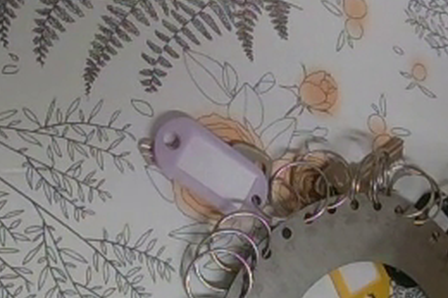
**The lilac tag located at [207, 162] is the target. Which way does the yellow tag located at [362, 291] have to move in the image to reach it, right or left? Return JSON.**
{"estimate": "left"}

**Please state whether the lilac tag located at [207, 162] is down or up from the yellow tag located at [362, 291] in the image frame. Return JSON.**
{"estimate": "up"}

**Does the lilac tag located at [207, 162] measure less than 40 millimeters in width? Return JSON.**
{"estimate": true}

